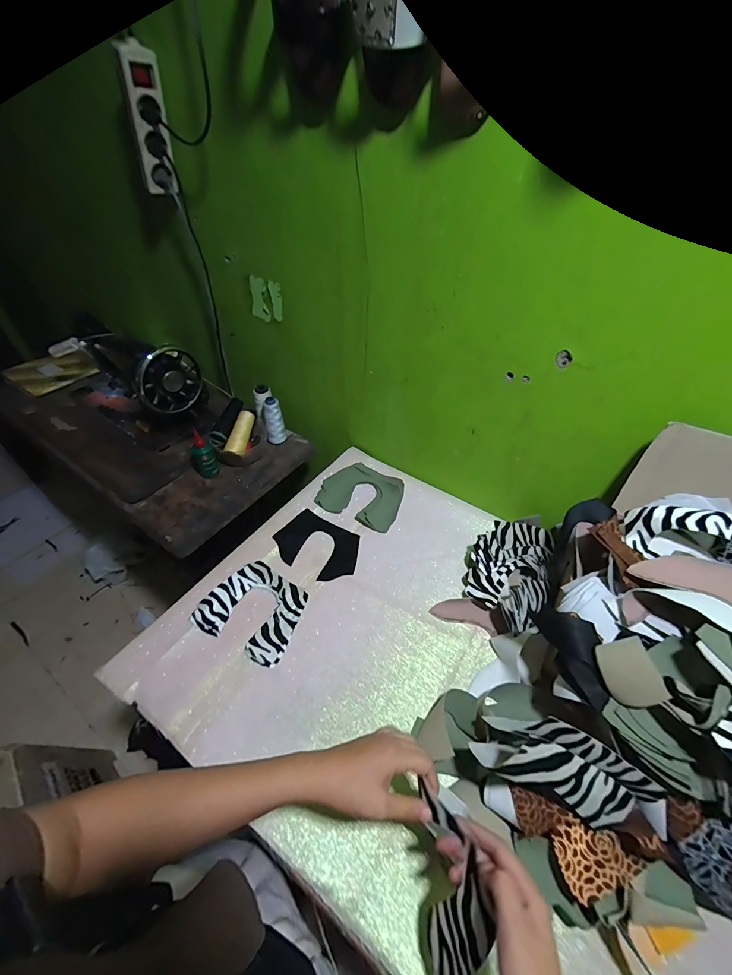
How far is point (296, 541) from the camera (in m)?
0.683
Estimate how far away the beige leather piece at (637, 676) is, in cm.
38.4
